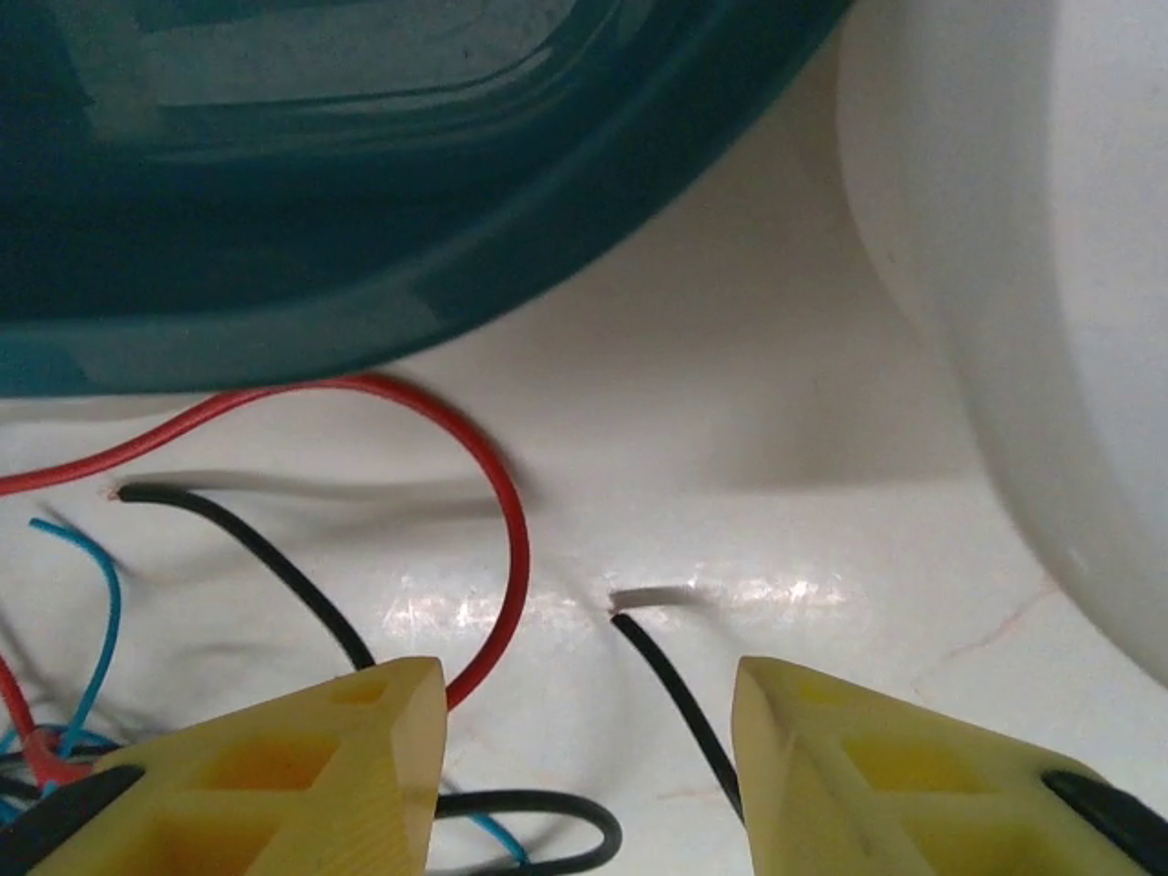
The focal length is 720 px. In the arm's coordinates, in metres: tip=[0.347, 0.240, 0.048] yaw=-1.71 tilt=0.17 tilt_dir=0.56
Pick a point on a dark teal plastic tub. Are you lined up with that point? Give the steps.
Dark teal plastic tub: at (258, 190)
Where the gripper would land: (610, 574)
Gap right in the image ≈ -0.052 m
Gap up in the image ≈ 0.062 m
Image right, in the arm's axes = (cos(yaw), sin(yaw)) = (cos(-1.71), sin(-1.71)) = (-0.139, -0.990)
Image up, in the arm's axes = (-sin(yaw), cos(yaw)) = (0.990, -0.139)
Move = gap right × image right + gap up × image up = -0.052 × (-0.139, -0.990) + 0.062 × (0.990, -0.139) = (0.069, 0.043) m
New position = tip + move = (0.347, 0.240) + (0.069, 0.043) = (0.416, 0.283) m
Distance to move = √(0.069² + 0.043²) = 0.081 m
Lined up (within 0.02 m)? 0.081 ≥ 0.02, so no
